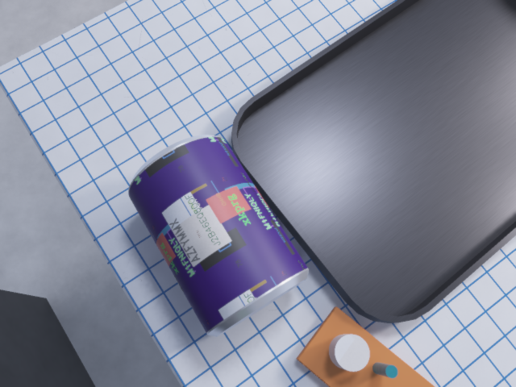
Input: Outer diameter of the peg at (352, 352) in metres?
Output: 0.022 m
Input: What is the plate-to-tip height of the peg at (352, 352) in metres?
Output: 0.021 m
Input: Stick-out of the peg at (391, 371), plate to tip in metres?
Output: 0.029 m
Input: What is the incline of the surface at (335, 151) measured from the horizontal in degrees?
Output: 0 deg
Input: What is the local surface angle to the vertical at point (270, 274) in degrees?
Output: 73 deg
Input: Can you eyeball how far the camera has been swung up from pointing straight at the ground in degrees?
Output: 17 deg
